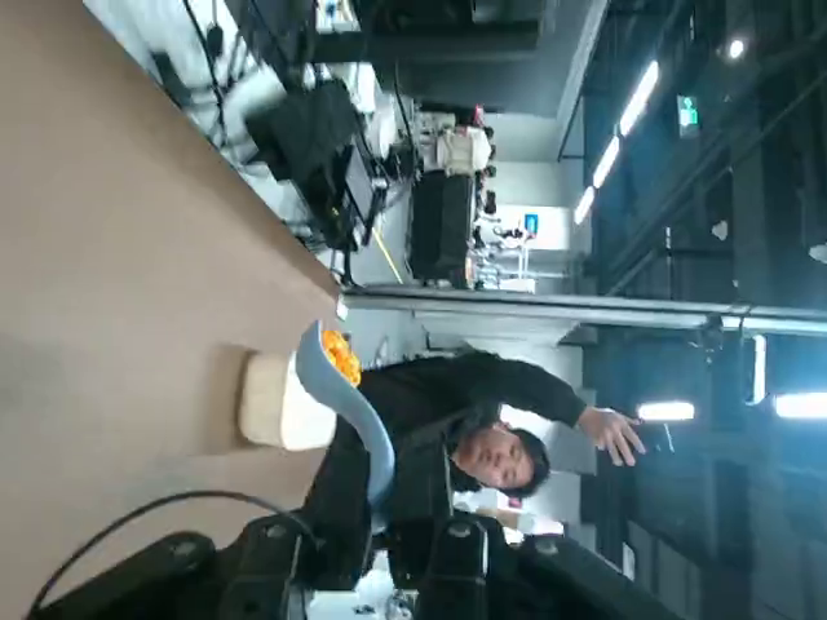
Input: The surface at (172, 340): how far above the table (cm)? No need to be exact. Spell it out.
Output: Zero centimetres
